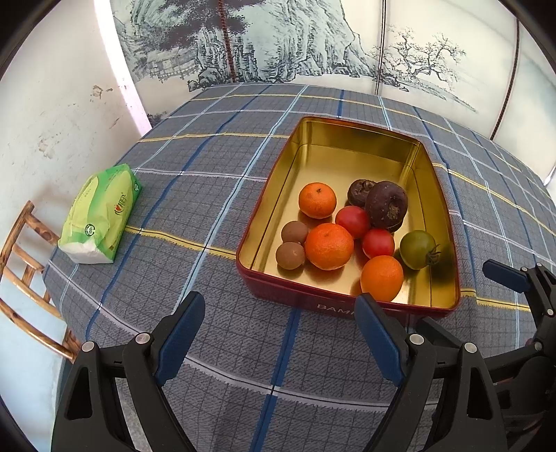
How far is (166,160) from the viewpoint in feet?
1.018

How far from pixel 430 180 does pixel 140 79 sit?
1056 millimetres

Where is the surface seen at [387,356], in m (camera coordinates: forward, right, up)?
(0.066, 0.043, -0.047)

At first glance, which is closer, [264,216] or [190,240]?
[264,216]

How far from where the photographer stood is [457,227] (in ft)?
0.628

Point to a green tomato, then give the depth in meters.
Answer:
(418, 249), 0.161 meters

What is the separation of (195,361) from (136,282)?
0.107m

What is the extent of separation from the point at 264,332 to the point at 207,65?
827 millimetres

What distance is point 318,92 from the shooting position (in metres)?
0.452

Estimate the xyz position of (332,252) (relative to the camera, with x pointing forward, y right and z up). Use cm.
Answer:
(16.5, 4.2, -1.4)

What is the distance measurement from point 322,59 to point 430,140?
1.443 ft

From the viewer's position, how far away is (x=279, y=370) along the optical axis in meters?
0.143

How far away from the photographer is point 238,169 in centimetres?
27.9

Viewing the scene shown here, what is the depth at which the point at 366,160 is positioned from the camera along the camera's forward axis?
27.4 cm

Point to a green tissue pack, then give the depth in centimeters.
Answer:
(101, 216), 19.1 centimeters

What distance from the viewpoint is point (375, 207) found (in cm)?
16.5

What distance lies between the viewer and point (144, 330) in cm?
15.9

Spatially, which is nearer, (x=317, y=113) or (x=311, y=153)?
(x=311, y=153)
